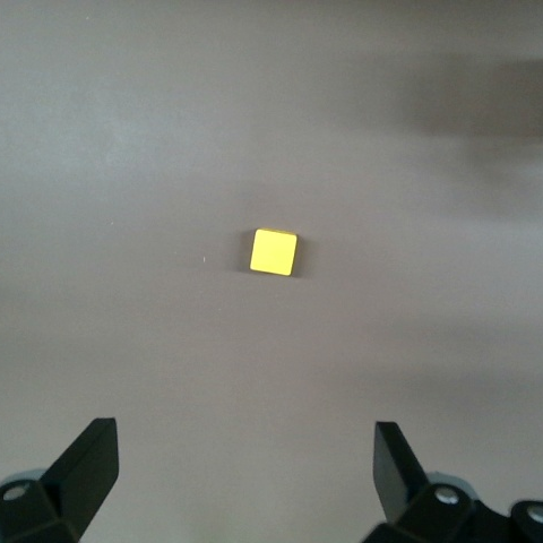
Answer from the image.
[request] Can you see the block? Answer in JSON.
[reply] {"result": true}
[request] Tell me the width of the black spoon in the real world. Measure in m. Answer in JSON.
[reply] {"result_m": null}
